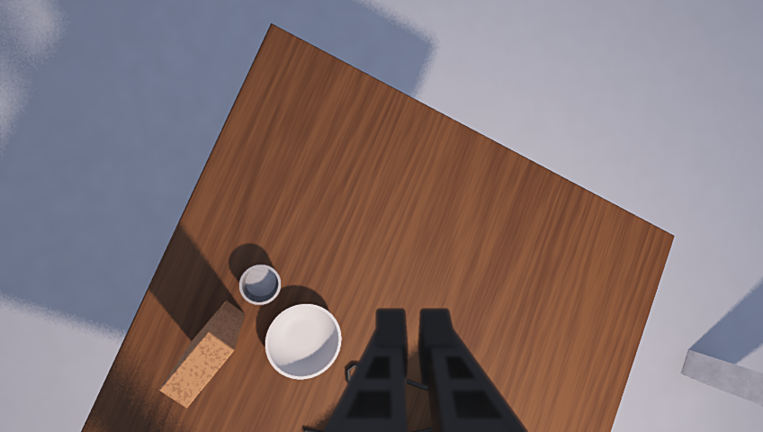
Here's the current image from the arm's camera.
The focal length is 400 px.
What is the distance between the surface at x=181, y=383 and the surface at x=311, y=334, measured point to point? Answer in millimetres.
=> 169
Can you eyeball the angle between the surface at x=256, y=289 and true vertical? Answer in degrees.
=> 89
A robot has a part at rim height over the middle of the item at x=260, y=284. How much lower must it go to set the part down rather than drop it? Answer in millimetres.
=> 23
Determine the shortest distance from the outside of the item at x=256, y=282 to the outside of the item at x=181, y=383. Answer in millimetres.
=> 18
